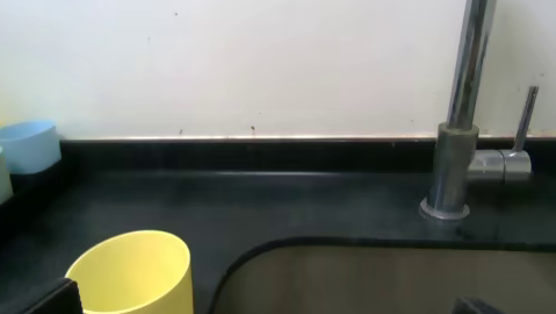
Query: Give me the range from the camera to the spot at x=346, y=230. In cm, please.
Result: About 38.3 cm.
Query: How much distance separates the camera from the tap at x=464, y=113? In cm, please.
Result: About 36.3 cm.
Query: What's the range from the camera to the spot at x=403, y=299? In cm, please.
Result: About 37.0 cm.
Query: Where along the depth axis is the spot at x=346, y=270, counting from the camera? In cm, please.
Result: About 36.9 cm.
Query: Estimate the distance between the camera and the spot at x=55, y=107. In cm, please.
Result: About 52.1 cm.
